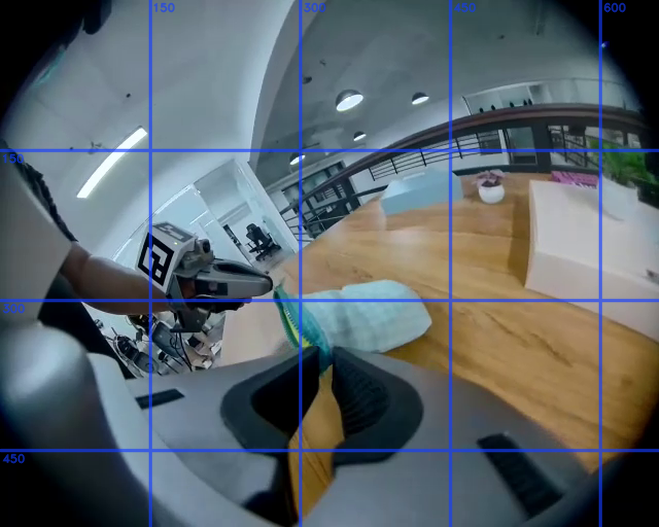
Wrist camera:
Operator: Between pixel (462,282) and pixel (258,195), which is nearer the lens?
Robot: pixel (462,282)
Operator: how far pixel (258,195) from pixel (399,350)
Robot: 3.11 m
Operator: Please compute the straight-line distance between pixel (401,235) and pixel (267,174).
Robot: 5.45 m
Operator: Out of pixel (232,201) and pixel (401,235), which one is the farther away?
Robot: pixel (232,201)
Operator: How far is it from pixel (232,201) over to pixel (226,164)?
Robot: 2.24 m
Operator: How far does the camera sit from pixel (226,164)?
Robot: 2.16 m
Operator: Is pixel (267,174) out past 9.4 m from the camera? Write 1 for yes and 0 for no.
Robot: 0
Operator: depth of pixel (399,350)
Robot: 0.15 m
